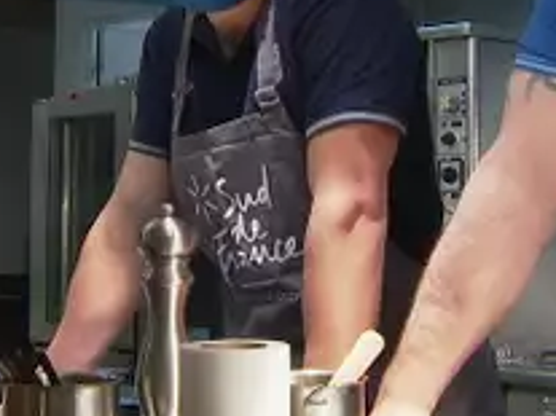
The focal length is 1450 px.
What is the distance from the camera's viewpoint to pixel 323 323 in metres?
1.63

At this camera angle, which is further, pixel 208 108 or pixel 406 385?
pixel 208 108

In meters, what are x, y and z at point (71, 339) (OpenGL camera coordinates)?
(-0.27, -0.17, -1.96)

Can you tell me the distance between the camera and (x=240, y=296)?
6.26ft

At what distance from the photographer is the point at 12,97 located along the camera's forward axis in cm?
712

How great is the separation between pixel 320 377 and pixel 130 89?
305 centimetres

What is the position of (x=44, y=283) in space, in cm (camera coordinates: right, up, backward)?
(-71, -23, -447)

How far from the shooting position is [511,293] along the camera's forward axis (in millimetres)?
1491

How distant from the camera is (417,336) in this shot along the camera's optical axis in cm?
145

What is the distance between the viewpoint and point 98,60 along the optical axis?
16.0ft

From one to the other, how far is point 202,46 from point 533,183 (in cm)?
59

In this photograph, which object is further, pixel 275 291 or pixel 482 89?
pixel 482 89

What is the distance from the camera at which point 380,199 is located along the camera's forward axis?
5.52ft

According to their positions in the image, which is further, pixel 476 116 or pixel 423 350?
pixel 476 116

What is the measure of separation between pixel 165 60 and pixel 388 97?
435 mm

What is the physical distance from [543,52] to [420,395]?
0.42m

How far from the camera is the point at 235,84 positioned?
6.23 ft

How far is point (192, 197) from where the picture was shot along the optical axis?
6.30 ft

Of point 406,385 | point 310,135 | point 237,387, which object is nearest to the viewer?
point 237,387

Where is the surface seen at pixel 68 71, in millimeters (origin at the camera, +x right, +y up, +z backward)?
(-716, 469, -4973)

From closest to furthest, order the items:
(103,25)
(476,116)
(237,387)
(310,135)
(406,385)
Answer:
(237,387), (406,385), (310,135), (476,116), (103,25)

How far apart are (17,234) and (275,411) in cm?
617

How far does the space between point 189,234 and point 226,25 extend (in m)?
0.69
